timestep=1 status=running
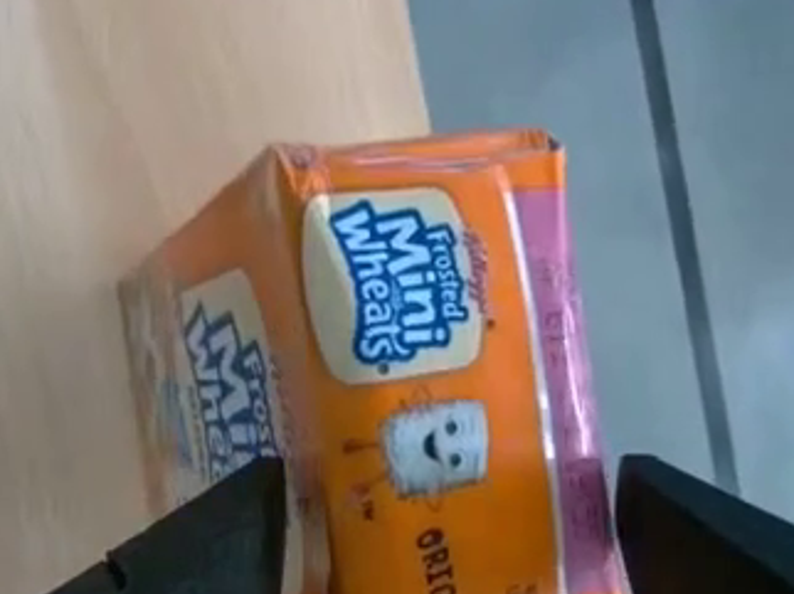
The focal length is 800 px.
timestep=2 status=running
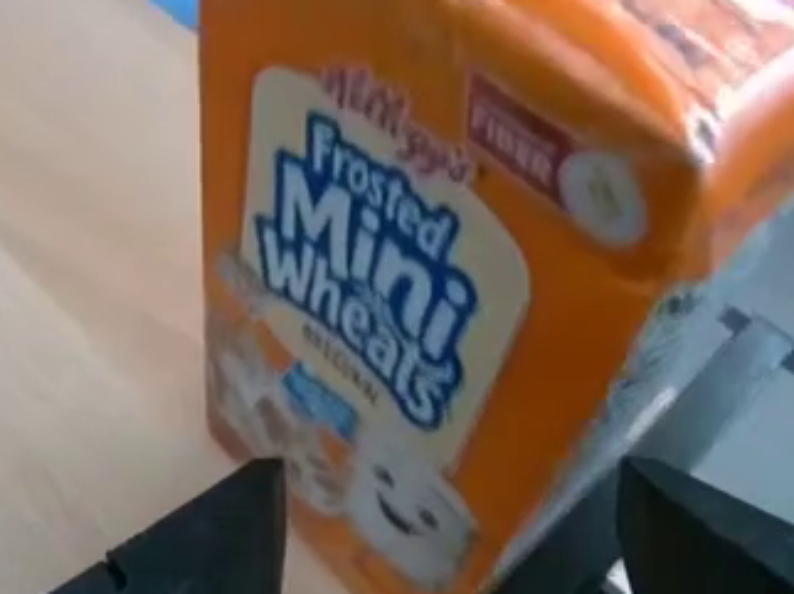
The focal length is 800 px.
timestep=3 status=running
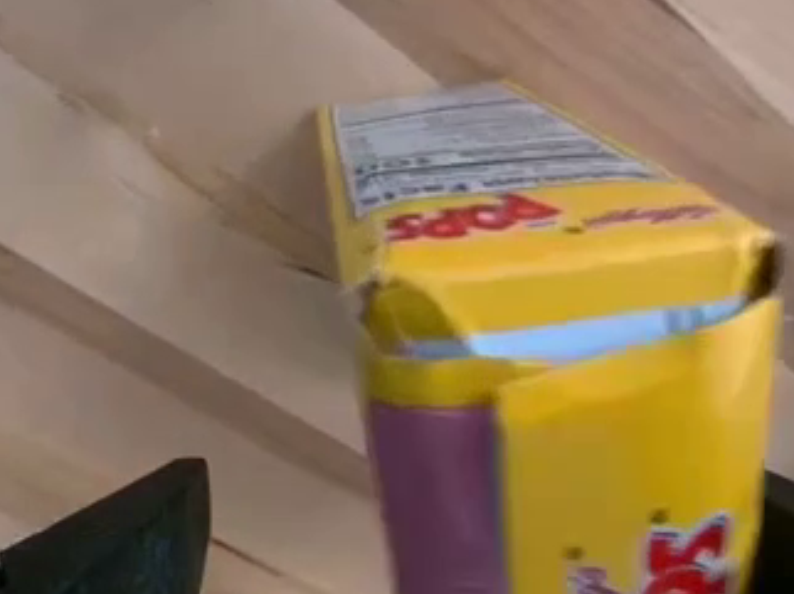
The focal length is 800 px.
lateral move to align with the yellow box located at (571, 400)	6 mm to the right
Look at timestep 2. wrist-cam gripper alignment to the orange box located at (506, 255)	4 mm to the right / 33 mm up
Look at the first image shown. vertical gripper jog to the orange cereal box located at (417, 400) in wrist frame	18 mm up
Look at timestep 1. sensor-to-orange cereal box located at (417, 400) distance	92 mm
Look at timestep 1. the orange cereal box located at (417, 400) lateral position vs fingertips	7 mm to the left
